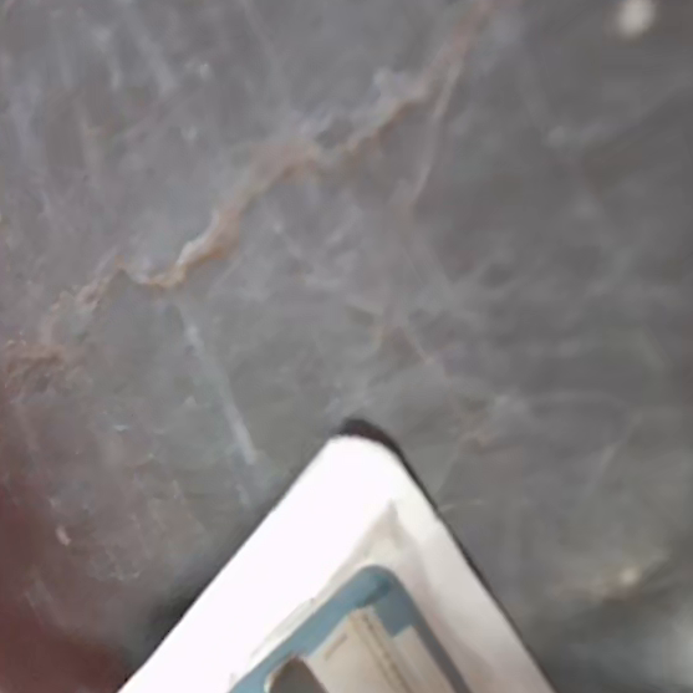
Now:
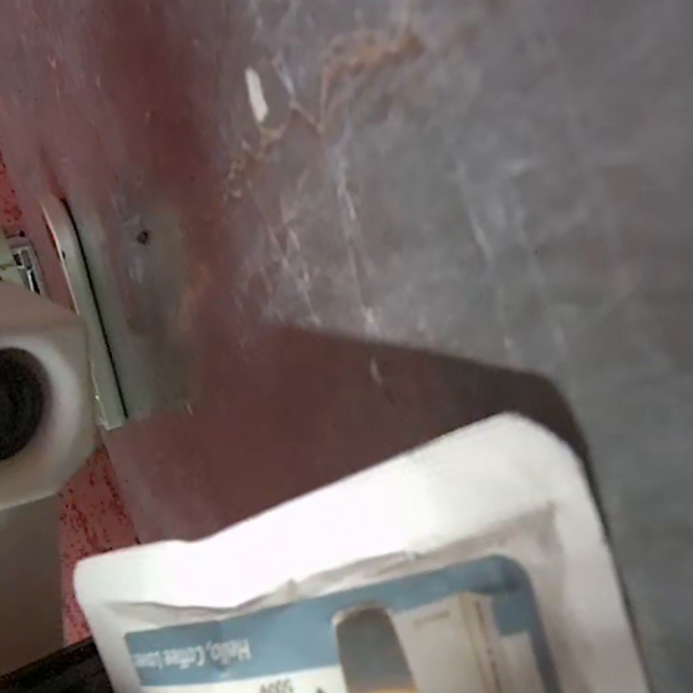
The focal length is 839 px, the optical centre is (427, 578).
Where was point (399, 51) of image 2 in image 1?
[45, 349]
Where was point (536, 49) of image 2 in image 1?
[113, 366]
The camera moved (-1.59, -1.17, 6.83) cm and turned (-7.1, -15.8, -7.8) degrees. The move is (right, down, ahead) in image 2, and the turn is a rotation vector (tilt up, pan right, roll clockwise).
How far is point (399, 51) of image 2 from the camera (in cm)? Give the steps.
In image 1: (45, 349)
Lens distortion: small, but non-square pixels can throw off triangulation
Depth by eye ~ 8.8 cm
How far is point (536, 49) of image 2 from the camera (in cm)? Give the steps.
In image 1: (113, 366)
Lens distortion: small, but non-square pixels can throw off triangulation
Depth by eye ~ 7.0 cm
